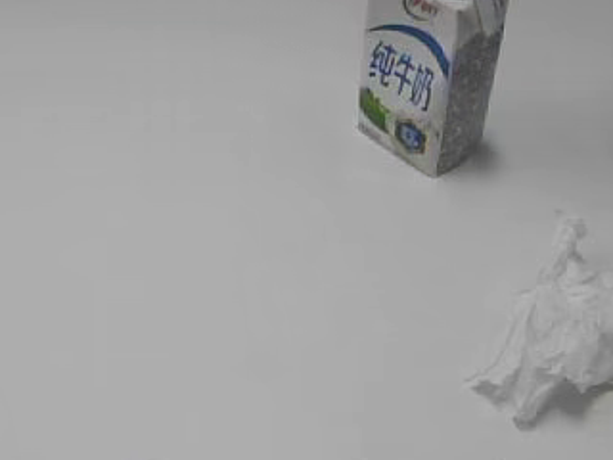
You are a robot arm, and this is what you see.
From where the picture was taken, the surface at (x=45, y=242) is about 49.9 centimeters away.
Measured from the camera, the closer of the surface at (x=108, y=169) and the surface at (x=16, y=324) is the surface at (x=16, y=324).
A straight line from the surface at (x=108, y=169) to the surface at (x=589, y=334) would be 27.9 centimeters long.
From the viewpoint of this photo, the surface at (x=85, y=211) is 51.6 centimeters away.
